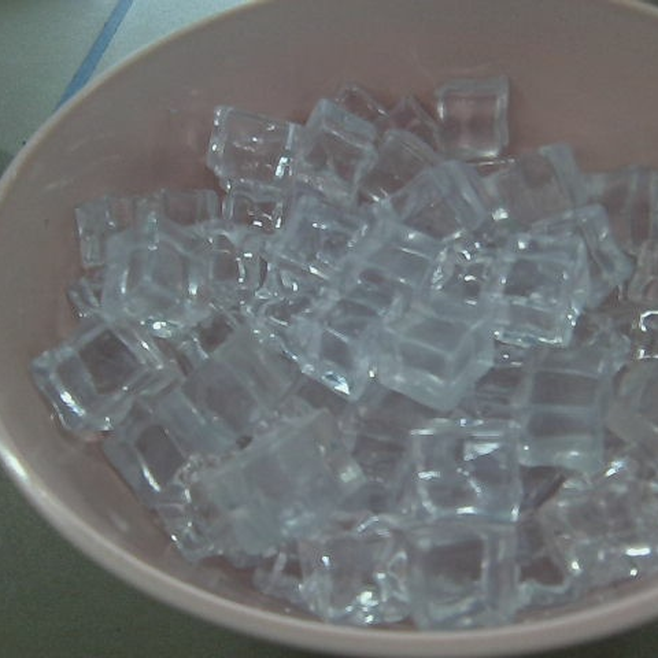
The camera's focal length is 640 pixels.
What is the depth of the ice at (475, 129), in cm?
21.3
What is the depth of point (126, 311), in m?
0.165
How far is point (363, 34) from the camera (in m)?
0.217
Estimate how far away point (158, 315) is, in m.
0.171
